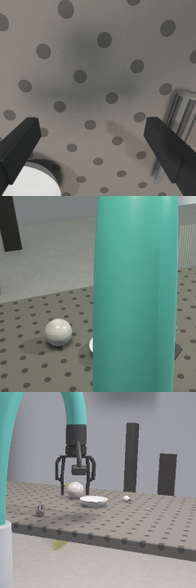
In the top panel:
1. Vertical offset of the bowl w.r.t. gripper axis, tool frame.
Down by 14.1 cm.
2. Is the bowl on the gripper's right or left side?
Left.
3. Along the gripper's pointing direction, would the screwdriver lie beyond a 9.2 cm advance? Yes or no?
No.
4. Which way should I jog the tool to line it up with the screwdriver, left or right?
Right.
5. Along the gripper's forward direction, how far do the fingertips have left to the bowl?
5.8 cm.
